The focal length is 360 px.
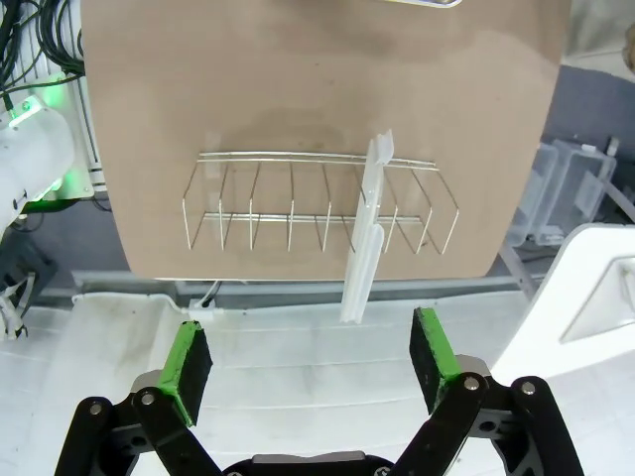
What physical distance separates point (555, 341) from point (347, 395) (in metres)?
0.922

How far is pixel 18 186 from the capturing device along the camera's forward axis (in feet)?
1.244

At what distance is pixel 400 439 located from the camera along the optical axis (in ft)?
4.229

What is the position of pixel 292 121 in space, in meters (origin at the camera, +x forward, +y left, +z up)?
(0.405, 0.030, 0.144)

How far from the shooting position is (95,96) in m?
0.354

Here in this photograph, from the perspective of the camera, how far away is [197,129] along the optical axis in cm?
39.9

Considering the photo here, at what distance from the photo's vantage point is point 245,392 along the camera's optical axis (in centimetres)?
143.5

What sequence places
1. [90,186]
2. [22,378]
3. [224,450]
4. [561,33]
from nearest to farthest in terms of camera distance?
[561,33] → [90,186] → [224,450] → [22,378]

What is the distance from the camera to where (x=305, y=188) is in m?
0.461

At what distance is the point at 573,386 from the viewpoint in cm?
138.9

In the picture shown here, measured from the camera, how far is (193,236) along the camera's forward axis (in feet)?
1.615

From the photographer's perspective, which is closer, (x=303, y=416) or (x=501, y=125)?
(x=501, y=125)

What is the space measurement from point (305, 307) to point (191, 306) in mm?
587

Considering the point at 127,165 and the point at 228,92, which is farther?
the point at 127,165

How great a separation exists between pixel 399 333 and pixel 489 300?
0.628 metres

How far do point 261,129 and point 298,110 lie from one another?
0.160 feet

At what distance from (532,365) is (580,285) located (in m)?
0.319

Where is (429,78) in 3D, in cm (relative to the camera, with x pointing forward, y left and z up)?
(37.9, -13.0, 19.5)

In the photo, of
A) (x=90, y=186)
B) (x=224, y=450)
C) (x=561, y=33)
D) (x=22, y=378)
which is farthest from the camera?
(x=22, y=378)

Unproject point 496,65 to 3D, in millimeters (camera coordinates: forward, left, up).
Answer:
(368, -219, 219)

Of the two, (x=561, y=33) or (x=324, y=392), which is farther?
(x=324, y=392)

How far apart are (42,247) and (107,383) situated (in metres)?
0.849

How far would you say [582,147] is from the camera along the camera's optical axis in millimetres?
1315
